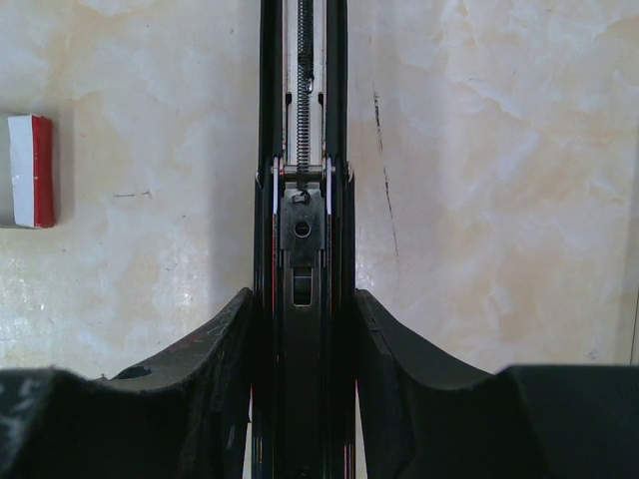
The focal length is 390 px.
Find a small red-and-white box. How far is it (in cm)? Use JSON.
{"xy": [25, 134], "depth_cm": 12.5}
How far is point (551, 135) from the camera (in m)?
0.161
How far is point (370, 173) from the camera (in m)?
0.153
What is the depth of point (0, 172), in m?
0.132
